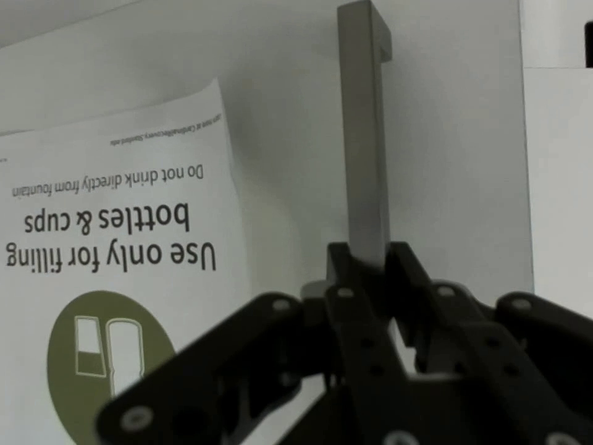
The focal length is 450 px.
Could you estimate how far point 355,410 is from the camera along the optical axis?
0.08 m

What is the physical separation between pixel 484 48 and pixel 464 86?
1.6 cm

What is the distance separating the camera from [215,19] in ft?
0.73

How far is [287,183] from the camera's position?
8.27 inches

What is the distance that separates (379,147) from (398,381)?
9.2 centimetres

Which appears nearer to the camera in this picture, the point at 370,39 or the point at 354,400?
the point at 354,400

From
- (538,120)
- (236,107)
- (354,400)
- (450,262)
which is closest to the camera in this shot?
(354,400)

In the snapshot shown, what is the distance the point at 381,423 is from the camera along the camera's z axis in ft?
0.24

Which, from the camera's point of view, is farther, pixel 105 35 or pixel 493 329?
pixel 105 35

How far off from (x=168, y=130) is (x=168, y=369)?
17.0cm

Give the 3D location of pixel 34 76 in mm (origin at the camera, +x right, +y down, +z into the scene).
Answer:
(-160, -89, 274)

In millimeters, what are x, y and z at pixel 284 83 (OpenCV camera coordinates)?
(-6, -64, 209)

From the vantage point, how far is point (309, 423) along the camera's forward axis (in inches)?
3.32

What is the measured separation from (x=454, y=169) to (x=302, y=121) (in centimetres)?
6.9

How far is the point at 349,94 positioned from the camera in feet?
0.52

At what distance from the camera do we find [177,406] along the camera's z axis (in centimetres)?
8.5

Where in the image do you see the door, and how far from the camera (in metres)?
[288,154], 0.209 metres

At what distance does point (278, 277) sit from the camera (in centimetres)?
21.3
